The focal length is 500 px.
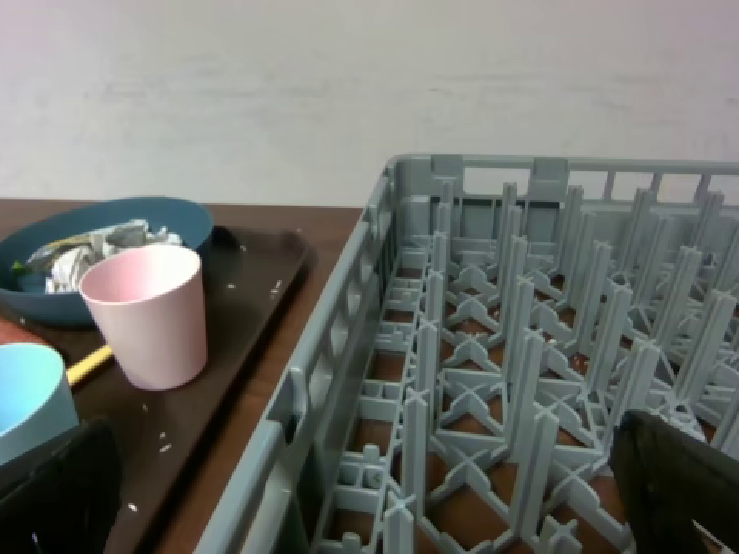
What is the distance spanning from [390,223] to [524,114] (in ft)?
0.729

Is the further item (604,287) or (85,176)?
(85,176)

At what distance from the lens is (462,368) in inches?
14.05

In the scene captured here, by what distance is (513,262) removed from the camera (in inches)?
13.60

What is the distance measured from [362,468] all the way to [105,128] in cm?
56.2

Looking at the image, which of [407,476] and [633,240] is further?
[633,240]

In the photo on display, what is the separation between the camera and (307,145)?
596 mm

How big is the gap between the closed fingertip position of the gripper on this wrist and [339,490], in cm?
18.7

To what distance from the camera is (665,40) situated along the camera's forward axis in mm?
493

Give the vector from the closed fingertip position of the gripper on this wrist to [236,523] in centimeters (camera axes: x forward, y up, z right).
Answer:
(6.3, -4.5, -4.0)

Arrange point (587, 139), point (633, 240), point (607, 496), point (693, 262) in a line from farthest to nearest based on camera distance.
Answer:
point (587, 139), point (633, 240), point (693, 262), point (607, 496)

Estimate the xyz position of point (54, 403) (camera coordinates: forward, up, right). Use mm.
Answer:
(232, -60, -149)

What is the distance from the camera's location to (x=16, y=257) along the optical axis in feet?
1.488

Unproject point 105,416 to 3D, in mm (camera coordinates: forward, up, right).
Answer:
(328, -93, -177)

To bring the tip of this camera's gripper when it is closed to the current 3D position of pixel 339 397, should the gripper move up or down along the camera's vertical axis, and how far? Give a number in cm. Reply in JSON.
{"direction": "down", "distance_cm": 3.4}

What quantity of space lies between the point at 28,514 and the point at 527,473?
205 mm

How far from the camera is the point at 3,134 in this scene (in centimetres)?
64.7

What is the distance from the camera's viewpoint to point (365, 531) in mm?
252

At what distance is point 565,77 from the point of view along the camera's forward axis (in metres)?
0.522

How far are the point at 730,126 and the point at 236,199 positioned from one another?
1.857ft

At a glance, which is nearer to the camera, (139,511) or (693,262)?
(139,511)

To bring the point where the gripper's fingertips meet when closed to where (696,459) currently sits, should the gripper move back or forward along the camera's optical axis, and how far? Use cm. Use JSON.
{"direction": "back", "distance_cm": 2.3}

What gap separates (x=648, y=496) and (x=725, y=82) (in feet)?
1.893

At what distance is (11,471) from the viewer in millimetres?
70

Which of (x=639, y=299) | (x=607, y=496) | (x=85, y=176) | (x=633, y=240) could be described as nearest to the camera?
(x=607, y=496)

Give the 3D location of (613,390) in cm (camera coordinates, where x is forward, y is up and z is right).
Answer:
(32.6, -7.3, 15.8)

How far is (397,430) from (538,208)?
0.288 metres
